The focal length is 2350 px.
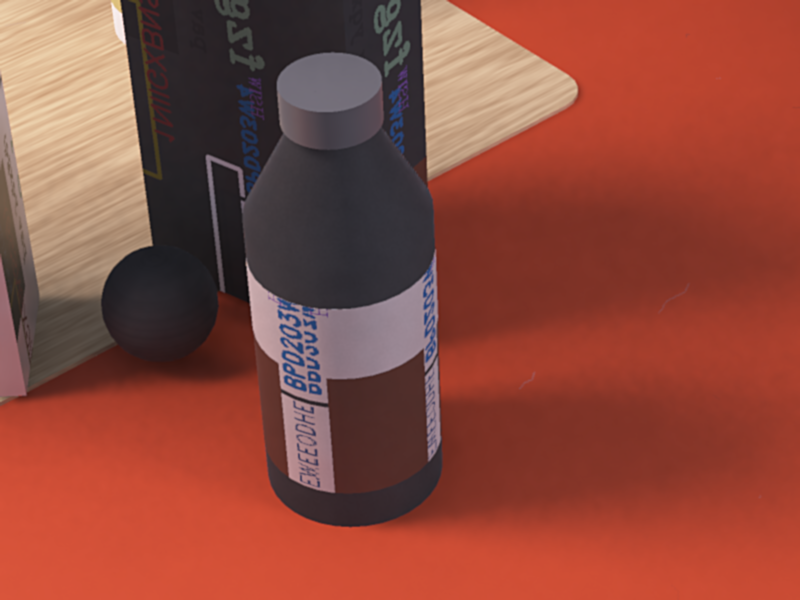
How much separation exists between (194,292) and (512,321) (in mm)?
114

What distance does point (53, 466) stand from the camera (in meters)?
0.772

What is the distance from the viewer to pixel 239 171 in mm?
791

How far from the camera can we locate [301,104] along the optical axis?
0.663 metres

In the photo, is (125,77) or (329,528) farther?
(125,77)

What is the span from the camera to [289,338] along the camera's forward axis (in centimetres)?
70.1

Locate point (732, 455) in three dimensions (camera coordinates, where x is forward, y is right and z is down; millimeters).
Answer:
(764, 108, 50)

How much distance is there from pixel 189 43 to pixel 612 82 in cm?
22.2

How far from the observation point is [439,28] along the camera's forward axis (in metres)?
0.962

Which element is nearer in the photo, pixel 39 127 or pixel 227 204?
pixel 227 204

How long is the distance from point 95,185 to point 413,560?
0.232 meters

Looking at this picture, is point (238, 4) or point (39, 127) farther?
point (39, 127)

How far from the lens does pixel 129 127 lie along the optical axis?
0.916 m

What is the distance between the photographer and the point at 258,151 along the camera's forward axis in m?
0.779

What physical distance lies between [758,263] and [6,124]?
0.882 feet

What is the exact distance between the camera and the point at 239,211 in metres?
0.803

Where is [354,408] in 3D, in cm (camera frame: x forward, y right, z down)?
(71.3, -1.4, 3.3)
